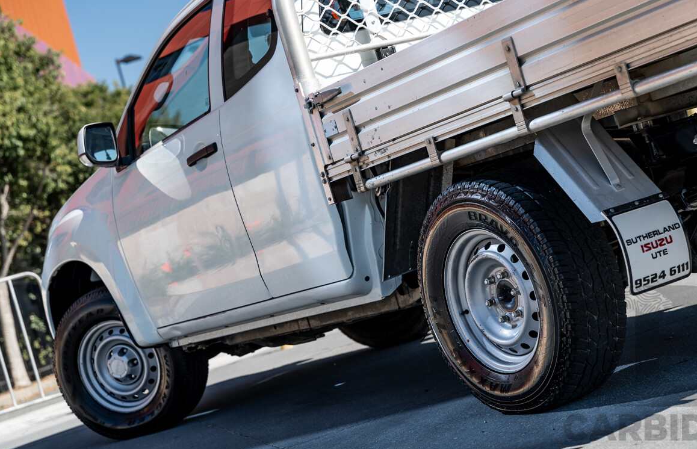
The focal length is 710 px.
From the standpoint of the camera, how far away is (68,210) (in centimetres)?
519

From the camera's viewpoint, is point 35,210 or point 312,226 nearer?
point 312,226

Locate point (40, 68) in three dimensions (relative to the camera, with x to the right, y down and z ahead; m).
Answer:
(-7.01, -3.53, 16.27)

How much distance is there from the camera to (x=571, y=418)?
2.69 metres

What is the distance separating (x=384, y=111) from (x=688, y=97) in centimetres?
118

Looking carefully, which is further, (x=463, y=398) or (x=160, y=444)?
(x=160, y=444)

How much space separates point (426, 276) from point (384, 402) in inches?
46.5

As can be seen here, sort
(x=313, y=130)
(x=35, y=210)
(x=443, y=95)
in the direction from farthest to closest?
(x=35, y=210), (x=313, y=130), (x=443, y=95)

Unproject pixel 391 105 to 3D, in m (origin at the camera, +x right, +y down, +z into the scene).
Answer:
(0.18, -0.50, 2.98)

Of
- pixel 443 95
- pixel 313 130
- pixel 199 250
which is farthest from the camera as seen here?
pixel 199 250

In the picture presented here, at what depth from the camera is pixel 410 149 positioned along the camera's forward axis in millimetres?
2982

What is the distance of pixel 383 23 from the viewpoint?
3751 millimetres

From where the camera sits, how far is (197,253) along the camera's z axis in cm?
421

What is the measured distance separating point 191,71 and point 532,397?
2728mm

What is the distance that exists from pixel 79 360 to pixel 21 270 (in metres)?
14.6

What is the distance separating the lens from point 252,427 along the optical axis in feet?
14.1

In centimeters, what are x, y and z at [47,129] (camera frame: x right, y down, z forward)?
(-581, -184, 1382)

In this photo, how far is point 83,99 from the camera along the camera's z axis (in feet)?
77.5

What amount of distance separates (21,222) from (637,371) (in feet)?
51.8

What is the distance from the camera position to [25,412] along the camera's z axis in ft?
27.8

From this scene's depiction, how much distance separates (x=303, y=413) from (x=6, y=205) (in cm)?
1187

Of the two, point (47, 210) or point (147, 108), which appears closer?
point (147, 108)

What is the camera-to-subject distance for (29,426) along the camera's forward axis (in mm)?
7519
